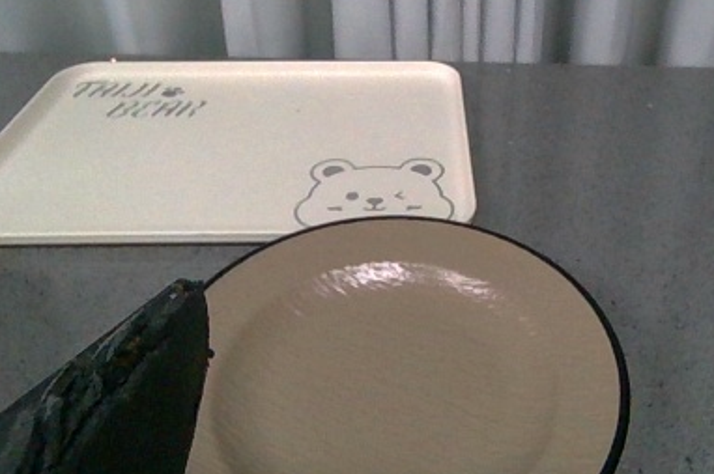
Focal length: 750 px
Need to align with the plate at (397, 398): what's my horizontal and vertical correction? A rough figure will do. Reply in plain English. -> 3 cm left and 23 cm down to line up with the plate.
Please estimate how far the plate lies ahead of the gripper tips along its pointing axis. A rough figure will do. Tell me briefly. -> That'd be 18 cm.
